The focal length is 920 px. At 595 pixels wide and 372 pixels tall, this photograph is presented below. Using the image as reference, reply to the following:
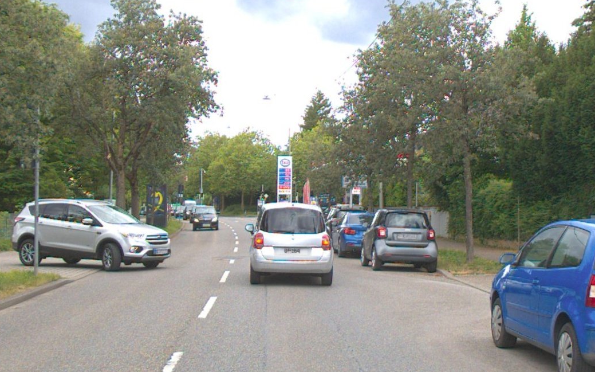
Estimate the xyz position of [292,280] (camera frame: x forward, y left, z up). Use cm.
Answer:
(1896, 9, -185)

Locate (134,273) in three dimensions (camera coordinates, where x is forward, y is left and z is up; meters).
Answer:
(21.57, 3.79, -1.95)

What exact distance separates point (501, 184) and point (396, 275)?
12860 mm

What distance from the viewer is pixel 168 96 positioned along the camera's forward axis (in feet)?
137

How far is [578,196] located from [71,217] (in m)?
13.9

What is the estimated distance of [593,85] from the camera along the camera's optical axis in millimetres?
24192

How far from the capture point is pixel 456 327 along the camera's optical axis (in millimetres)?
12118

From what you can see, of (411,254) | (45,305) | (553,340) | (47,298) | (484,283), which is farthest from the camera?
(411,254)

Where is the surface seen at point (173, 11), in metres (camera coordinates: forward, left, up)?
(43.28, 5.77, 7.70)

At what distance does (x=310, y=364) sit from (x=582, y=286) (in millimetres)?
2618

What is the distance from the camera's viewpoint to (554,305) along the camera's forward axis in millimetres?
8761

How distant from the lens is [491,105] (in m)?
23.4

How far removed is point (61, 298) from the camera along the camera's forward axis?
637 inches

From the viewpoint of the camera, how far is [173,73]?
39.8 meters

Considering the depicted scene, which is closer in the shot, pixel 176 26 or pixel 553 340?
pixel 553 340

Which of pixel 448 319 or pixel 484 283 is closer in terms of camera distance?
pixel 448 319

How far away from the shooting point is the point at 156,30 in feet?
132

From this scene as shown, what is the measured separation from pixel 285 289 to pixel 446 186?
24.6m

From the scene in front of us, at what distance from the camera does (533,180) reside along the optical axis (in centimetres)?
2870

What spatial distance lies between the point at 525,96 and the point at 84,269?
12292 millimetres

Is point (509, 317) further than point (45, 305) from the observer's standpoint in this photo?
No

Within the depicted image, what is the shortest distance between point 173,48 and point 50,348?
31.0m

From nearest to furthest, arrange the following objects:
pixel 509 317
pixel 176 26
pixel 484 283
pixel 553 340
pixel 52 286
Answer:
pixel 553 340, pixel 509 317, pixel 52 286, pixel 484 283, pixel 176 26
